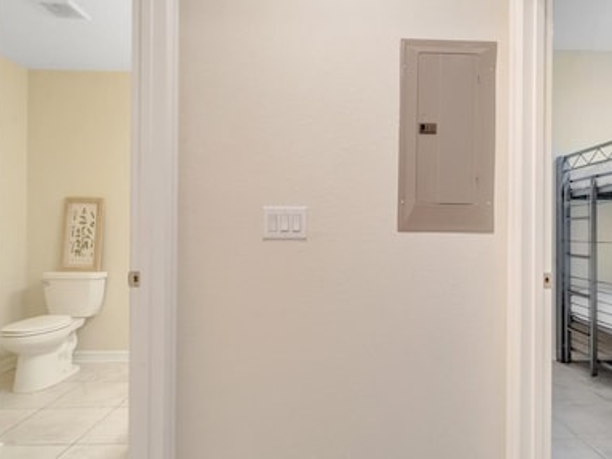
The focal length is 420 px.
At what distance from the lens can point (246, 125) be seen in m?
1.62

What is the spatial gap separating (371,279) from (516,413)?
0.71 m

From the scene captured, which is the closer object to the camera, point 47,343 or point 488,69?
point 488,69

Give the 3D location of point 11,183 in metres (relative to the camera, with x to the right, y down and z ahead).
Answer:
(-2.23, -0.36, 3.54)

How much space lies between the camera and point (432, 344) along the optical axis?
1.59 m

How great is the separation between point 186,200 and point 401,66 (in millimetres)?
954

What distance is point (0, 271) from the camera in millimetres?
3448

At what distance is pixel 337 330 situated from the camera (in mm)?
1617

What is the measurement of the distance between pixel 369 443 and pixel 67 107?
11.3ft

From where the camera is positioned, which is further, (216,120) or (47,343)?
(47,343)

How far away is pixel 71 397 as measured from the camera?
9.62 feet

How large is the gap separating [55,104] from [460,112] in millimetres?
3369

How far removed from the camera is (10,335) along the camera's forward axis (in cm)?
294

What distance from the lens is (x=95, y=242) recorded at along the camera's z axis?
3608 millimetres

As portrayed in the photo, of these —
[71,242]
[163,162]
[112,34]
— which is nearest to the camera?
[163,162]

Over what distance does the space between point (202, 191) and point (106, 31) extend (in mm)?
1961

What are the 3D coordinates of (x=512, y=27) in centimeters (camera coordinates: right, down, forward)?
(77, -75, 149)

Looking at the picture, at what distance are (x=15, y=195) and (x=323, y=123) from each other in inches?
120

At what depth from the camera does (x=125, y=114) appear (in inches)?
143

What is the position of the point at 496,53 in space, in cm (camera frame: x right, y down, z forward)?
(73, -67, 153)

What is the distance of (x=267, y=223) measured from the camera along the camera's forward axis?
162 centimetres

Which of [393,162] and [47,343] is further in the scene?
[47,343]

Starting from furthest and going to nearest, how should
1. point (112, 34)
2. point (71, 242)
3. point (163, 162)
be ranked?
1. point (71, 242)
2. point (112, 34)
3. point (163, 162)
